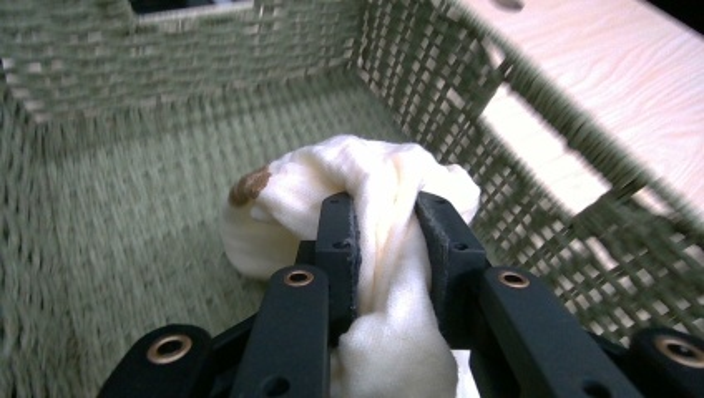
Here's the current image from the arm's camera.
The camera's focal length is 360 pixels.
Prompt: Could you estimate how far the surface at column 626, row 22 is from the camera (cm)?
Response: 51.2 cm.

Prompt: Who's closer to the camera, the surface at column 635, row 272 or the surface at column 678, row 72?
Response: The surface at column 635, row 272.

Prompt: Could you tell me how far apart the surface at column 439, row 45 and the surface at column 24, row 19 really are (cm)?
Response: 24.2 cm.

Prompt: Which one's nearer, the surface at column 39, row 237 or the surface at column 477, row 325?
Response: The surface at column 477, row 325.

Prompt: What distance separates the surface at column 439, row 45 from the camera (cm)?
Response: 23.3 cm.

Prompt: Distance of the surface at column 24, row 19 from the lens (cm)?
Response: 20.1 cm.

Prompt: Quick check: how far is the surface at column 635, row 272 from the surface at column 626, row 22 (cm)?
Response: 51.5 cm.

